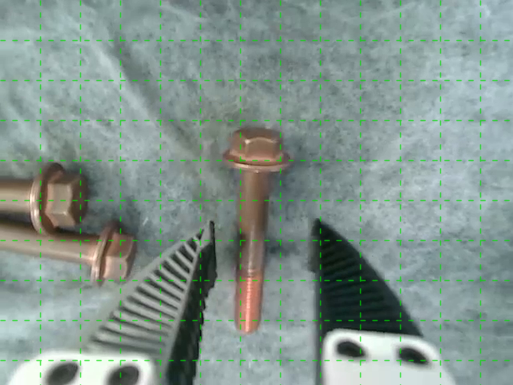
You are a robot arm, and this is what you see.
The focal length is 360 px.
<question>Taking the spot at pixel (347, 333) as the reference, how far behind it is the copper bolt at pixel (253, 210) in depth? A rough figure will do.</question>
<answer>about 39 mm</answer>
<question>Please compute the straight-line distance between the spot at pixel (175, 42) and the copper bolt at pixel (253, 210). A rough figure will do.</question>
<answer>about 56 mm</answer>
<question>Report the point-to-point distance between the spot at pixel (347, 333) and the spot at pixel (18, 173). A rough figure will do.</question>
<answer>about 112 mm</answer>
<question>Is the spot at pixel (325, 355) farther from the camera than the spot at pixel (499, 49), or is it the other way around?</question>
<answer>the spot at pixel (499, 49)</answer>
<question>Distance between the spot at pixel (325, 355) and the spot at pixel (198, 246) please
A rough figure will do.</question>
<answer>about 53 mm</answer>
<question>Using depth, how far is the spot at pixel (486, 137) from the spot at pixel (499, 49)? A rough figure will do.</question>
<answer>about 28 mm</answer>
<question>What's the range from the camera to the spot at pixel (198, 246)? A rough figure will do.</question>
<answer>about 113 mm</answer>
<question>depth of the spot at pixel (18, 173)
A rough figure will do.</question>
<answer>about 120 mm</answer>
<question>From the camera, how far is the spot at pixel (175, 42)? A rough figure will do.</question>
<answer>about 108 mm</answer>
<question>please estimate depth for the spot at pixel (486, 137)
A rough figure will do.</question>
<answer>about 120 mm</answer>
